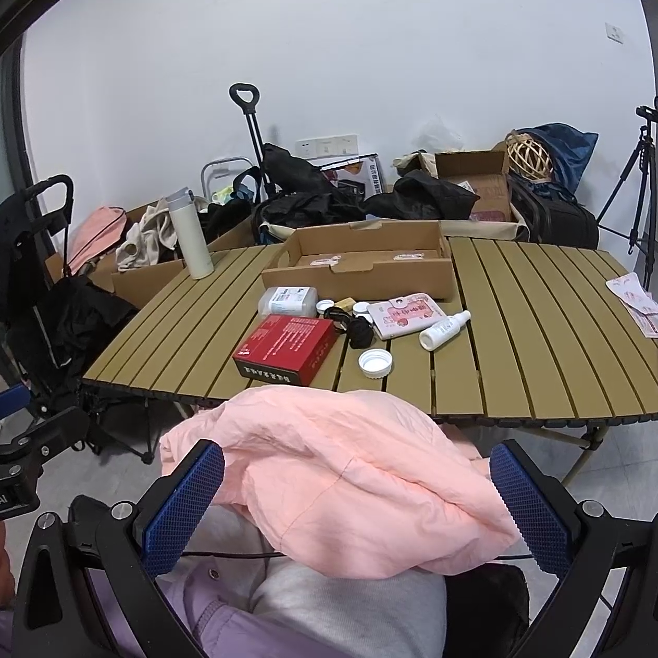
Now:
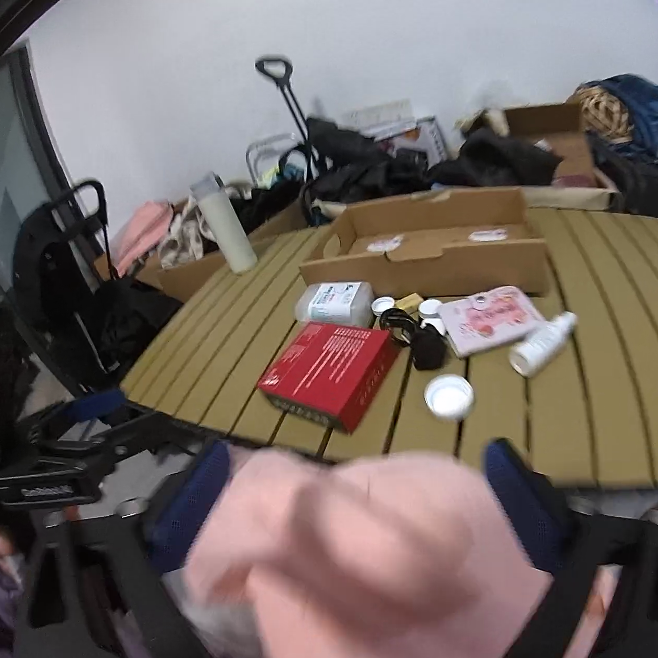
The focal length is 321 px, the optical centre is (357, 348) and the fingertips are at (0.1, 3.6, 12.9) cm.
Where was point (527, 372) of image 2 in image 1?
[431, 348]
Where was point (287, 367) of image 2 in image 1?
[256, 343]
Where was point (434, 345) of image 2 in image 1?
[364, 330]
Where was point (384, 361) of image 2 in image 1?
[328, 341]
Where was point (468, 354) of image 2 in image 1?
[389, 337]
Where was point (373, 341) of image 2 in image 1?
[321, 326]
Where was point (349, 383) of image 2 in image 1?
[305, 352]
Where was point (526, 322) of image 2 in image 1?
[433, 316]
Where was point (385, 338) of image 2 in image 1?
[329, 325]
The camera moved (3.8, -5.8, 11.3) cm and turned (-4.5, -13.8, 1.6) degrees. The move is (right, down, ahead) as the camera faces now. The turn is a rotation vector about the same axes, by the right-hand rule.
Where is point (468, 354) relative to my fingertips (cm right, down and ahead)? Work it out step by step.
Match in image 1: (389, 337)
Lens distortion: small
Corrected for the turn = (389, 337) rotated by (4.5, 13.8, -1.6) degrees = (470, 308)
Shift in y = 308 - 354 = -46 px
Pixels from centre = 308 - 348 = -40 px
Depth = (focal length * move down - pixels from centre * move ahead) / shift = (321 * (-5.8) - (-40) * 11.3) / (-46) = (-1861.8 - (-452)) / (-46) = -1409.8 / (-46) = 30.6 cm
Right of the camera ~ 11.0 cm
Down from the camera ~ 0.5 cm
From the fingertips = (right, down, depth) - fingertips = (11.0, 0.5, 30.6) - (0.1, 3.6, 12.9) = (10.9, -3.1, 17.7) cm
Between the fingers? no
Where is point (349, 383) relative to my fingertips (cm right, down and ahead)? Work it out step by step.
Match in image 1: (305, 352)
Lens distortion: small
Corrected for the turn = (305, 352) rotated by (4.5, 13.8, -1.6) degrees = (383, 327)
Shift in y = 327 - 383 = -56 px
Pixels from centre = 327 - 348 = -21 px
Depth = (focal length * move down - pixels from centre * move ahead) / shift = (321 * (-5.8) - (-21) * 11.3) / (-56) = (-1861.8 - (-237.3)) / (-56) = -1624.5 / (-56) = 29.0 cm
Right of the camera = (x - centre x) * depth / focal length = (349 - 357) * 29.0 / 321 = -0.7 cm
Down from the camera = (y - centre y) * depth / focal length = (383 - 348) * 29.0 / 321 = 3.2 cm
From the fingertips = (right, down, depth) - fingertips = (-0.7, 3.2, 29.0) - (0.1, 3.6, 12.9) = (-0.8, -0.4, 16.1) cm
Between the fingers? no
